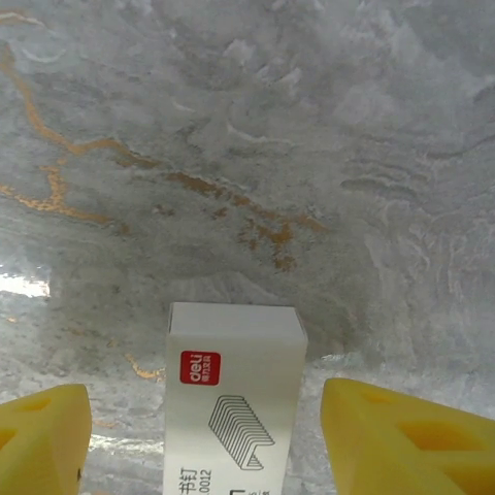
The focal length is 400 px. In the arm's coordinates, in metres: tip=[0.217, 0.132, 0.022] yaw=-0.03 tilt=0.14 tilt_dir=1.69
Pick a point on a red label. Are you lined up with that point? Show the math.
Red label: pixel (198, 366)
Going straight down, the gripper lands at: (206, 400)
Error right in the picture ≈ -0.001 m
Error up in the picture ≈ 0.011 m
Picture right, in the arm's axes = (cos(yaw), sin(yaw)) = (cos(-0.03), sin(-0.03)) = (1.000, -0.030)
Picture up, in the arm's axes = (-sin(yaw), cos(yaw)) = (0.030, 1.000)
Move = error right * picture right + error up * picture up = -0.001 * (1.000, -0.030) + 0.011 * (0.030, 1.000) = (-0.001, 0.011) m
New position = tip + move = (0.217, 0.132) + (-0.001, 0.011) = (0.216, 0.143) m
Length of the move = sqrt((-0.001)^2 + 0.011^2) = 0.011 m
Lined up (within 0.02 m)? 0.011 < 0.02, so yes
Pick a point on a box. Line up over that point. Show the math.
Box: pixel (235, 358)
Going straight down, the gripper lands at: (206, 400)
Error right in the picture ≈ 0.007 m
Error up in the picture ≈ 0.013 m
Picture right, in the arm's axes = (cos(yaw), sin(yaw)) = (cos(-0.03), sin(-0.03)) = (1.000, -0.030)
Picture up, in the arm's axes = (-sin(yaw), cos(yaw)) = (0.030, 1.000)
Move = error right * picture right + error up * picture up = 0.007 * (1.000, -0.030) + 0.013 * (0.030, 1.000) = (0.007, 0.013) m
New position = tip + move = (0.217, 0.132) + (0.007, 0.013) = (0.224, 0.145) m
Length of the move = sqrt(0.007^2 + 0.013^2) = 0.015 m
Lined up to begin with (within 0.02 m)? 0.015 < 0.02, so yes
